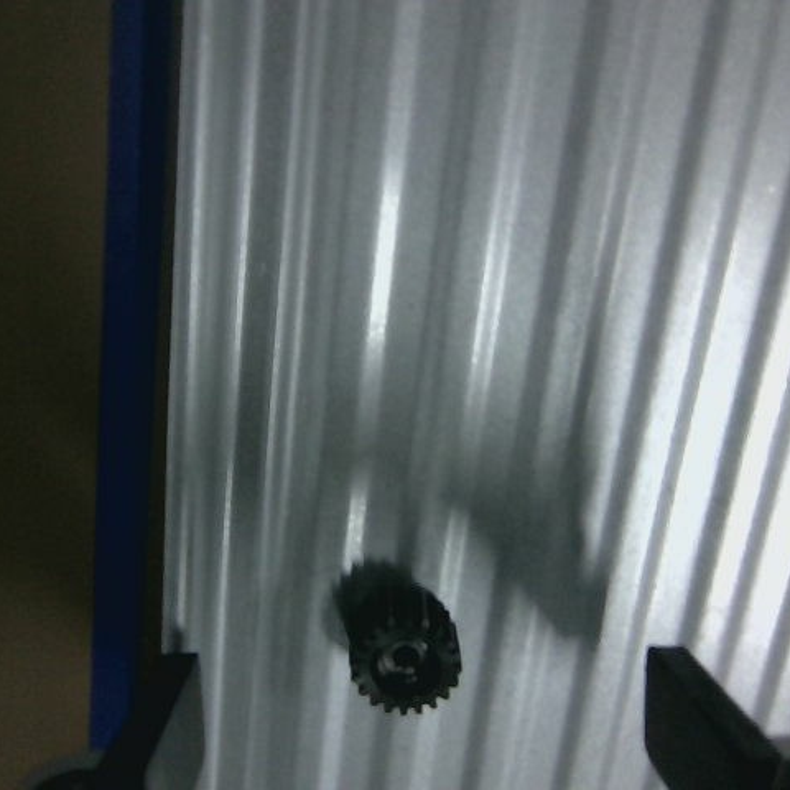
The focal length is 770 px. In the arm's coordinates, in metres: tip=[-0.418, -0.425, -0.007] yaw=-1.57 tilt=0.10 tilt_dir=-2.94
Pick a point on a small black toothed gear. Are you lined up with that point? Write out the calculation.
Small black toothed gear: pixel (404, 650)
Going straight down, the gripper lands at: (418, 670)
Gap right in the image ≈ -0.003 m
Gap up in the image ≈ 0.007 m
Image right, in the arm's axes = (cos(yaw), sin(yaw)) = (cos(-1.57), sin(-1.57)) = (0.001, -1.000)
Image up, in the arm's axes = (-sin(yaw), cos(yaw)) = (1.000, 0.001)
Move = gap right * image right + gap up * image up = -0.003 * (0.001, -1.000) + 0.007 * (1.000, 0.001) = (0.007, 0.003) m
New position = tip + move = (-0.418, -0.425) + (0.007, 0.003) = (-0.411, -0.422) m
Length of the move = sqrt(0.007^2 + 0.003^2) = 0.008 m
Lined up (within 0.02 m)? 0.008 < 0.02, so yes
